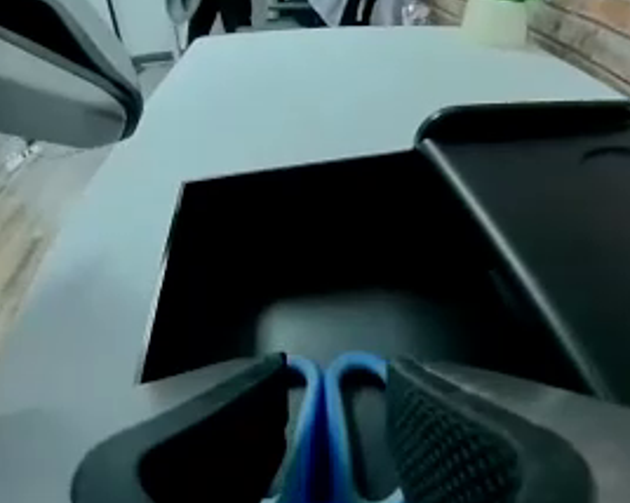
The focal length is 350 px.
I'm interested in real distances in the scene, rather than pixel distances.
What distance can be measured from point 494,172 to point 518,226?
32 mm

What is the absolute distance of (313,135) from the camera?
298 millimetres

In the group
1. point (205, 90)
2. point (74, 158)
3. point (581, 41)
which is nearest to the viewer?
point (205, 90)

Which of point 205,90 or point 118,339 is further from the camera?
point 205,90

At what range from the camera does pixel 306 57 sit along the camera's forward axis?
17.78 inches

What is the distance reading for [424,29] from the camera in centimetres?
56.7

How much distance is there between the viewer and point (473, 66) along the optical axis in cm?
41.6

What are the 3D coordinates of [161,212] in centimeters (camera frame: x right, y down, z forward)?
(-10.4, -2.3, 22.8)

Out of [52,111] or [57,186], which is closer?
[52,111]

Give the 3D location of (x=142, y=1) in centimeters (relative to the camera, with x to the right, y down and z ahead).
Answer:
(-141.5, -191.3, 219.5)

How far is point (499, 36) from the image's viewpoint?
0.479 m

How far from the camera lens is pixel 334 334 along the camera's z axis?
17.6cm

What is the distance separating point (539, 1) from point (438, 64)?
0.356 metres

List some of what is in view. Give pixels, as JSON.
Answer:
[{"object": "scissors", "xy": [330, 480]}]

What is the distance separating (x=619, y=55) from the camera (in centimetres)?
36.2

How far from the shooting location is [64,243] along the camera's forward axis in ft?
0.676

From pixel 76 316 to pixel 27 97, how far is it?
0.380ft

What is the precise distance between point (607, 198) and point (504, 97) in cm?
28.9
